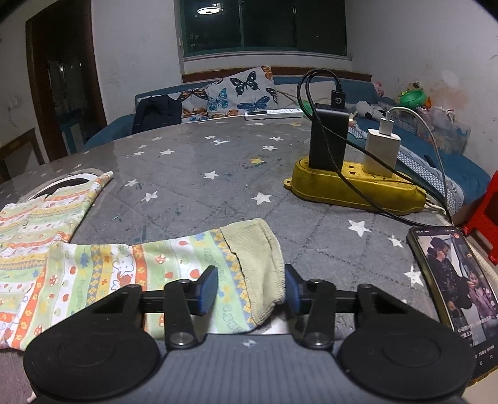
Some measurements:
**Question:** Is the sleeve cuff at (258, 264) too wide for the robot's fingers, which open to 0.06 m? Return JSON.
**Answer:** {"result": false}

**Question:** i want the sleeve cuff at (258, 264) where the yellow power strip at (332, 187) is. how far left/right, up/down and forward/back in camera terms? I need it in meters. Count right and down and forward as positive. Return JSON.
**Answer:** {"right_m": 0.077, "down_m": -0.063, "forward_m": 0.058}

